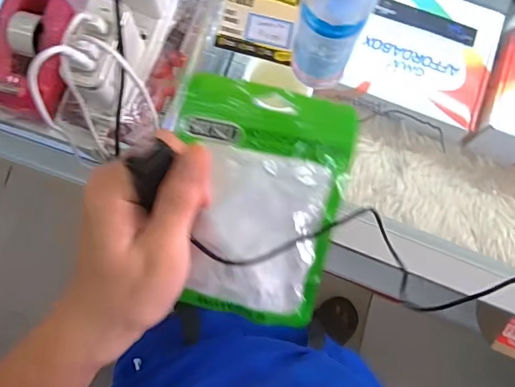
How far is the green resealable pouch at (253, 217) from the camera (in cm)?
28.6
